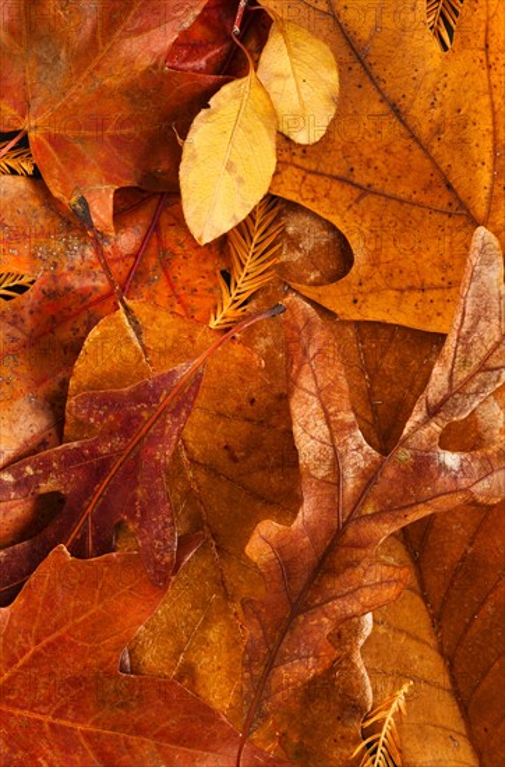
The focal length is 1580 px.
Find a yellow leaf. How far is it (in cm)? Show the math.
Location: (228, 158)
Edge pixels: (201, 243), (253, 70)
Apparent size = √((253 - 201)² + (243 - 70)²) = 181 px
True size ≈ 5.3 cm
Distance = focal length × true size / apparent size = 1580 × 5.3 / 181 = 46.3 cm
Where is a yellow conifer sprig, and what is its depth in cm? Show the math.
Location: (249, 261)
Edge pixels: (222, 329), (274, 197)
Apparent size = √((274 - 222)² + (329 - 197)²) = 142 px
True size ≈ 4.4 cm
Distance = focal length × true size / apparent size = 1580 × 4.4 / 142 = 49.0 cm
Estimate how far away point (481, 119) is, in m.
0.462
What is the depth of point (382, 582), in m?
0.448
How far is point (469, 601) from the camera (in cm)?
48.1
